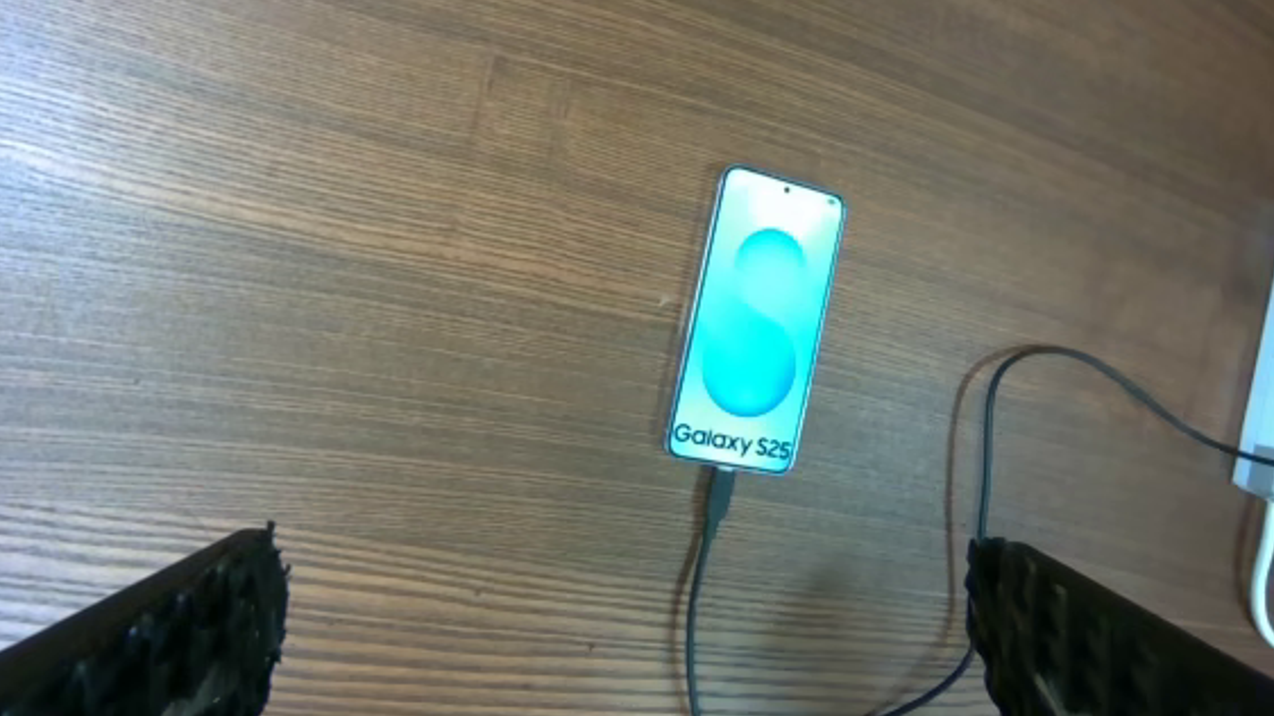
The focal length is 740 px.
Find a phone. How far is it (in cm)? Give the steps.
Position in the image: (771, 248)
Opposite edges: (727, 464), (785, 180)
Span in pixels = √((785 - 727)² + (464 - 180)²) = 290 px
Physical span ≈ 14.5 cm
Depth = focal length × physical span / span in pixels = 740 × 14.5 / 290 = 37.0 cm
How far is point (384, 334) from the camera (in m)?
0.321
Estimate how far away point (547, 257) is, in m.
0.342
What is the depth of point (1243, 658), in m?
0.502
